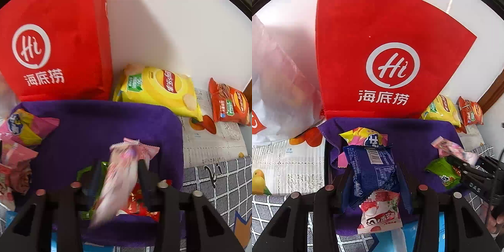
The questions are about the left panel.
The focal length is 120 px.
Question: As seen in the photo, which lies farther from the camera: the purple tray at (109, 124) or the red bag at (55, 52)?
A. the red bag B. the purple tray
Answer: B

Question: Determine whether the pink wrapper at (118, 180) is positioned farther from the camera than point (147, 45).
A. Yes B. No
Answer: B

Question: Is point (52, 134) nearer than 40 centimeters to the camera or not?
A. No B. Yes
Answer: B

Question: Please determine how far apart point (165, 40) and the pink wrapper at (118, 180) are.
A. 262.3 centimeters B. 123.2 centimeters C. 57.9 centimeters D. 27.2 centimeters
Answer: D

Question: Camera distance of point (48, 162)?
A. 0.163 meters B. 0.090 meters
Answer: A

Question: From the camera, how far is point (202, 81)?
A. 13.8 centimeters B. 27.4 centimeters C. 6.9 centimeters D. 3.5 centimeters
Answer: B

